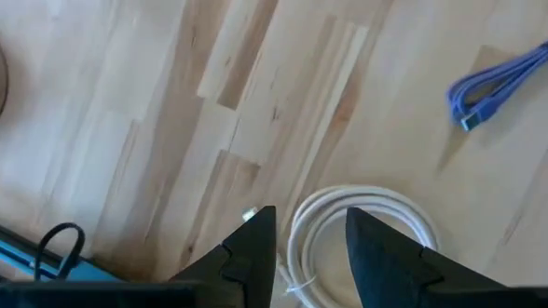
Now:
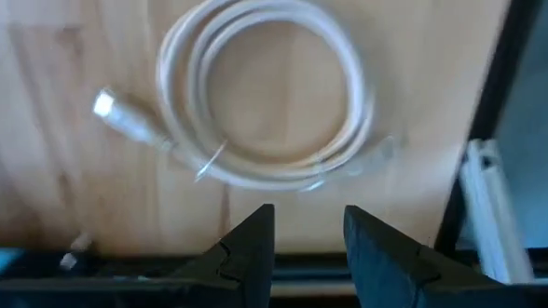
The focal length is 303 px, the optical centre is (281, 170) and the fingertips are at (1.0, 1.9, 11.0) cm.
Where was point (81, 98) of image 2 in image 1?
[236, 203]
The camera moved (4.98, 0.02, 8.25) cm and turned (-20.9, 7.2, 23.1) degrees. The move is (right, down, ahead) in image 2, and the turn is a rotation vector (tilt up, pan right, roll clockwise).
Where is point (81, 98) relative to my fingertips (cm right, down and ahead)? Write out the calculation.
In image 1: (236, 203)
Lens distortion: small
With the camera's turn undone = (236, 203) rotated by (20.9, -7.2, -23.1) degrees = (190, 117)
Shift in x = 190 − 81 = 109 px
Pixels from centre = 190 − 281 = -91 px
Depth = (focal length × move right − pixels from centre × move ahead) / shift = (303 × 4.98 − (-91) × 8.25) / 109 = (1508.94 − (-750.75)) / 109 = 2259.69 / 109 = 20.7 cm
Right of the camera ≈ -13.8 cm
Down from the camera ≈ -5.0 cm
From the fingertips = (right, down, depth) − fingertips = (-13.8, -5.0, 20.7) − (1.0, 1.9, 11.0) = (-14.8, -6.9, 9.7) cm
Is that point where the fingertips would close? no
